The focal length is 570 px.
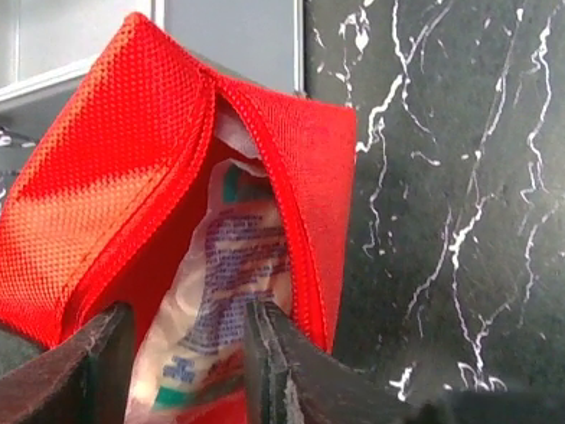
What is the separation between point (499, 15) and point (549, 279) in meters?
0.112

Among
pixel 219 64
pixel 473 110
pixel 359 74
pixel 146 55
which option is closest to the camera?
pixel 146 55

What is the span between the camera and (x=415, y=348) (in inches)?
10.14

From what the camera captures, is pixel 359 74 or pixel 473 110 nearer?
pixel 473 110

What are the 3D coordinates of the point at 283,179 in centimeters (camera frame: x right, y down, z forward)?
(0.0, -0.7, 12.5)

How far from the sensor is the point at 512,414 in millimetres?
35

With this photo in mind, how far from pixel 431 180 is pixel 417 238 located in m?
0.026

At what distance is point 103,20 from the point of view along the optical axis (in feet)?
1.237

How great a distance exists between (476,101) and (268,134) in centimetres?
16.2

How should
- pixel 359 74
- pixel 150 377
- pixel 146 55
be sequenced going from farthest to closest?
pixel 359 74
pixel 150 377
pixel 146 55

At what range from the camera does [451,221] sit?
0.838 ft

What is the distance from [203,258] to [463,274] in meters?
0.150

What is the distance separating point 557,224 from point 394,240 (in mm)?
66

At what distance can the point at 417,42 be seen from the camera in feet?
0.890

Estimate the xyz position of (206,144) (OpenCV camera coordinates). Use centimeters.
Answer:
(-1.6, -1.4, 11.8)

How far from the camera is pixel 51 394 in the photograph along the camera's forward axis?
0.078m

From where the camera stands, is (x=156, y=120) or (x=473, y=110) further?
(x=473, y=110)

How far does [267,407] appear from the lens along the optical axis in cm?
10.1

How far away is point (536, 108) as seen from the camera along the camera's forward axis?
244mm

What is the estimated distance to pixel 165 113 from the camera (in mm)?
114

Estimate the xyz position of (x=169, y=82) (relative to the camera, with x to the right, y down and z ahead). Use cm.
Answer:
(-2.3, -2.5, 11.2)

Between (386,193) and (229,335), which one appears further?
(386,193)

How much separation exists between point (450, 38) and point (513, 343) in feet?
0.440
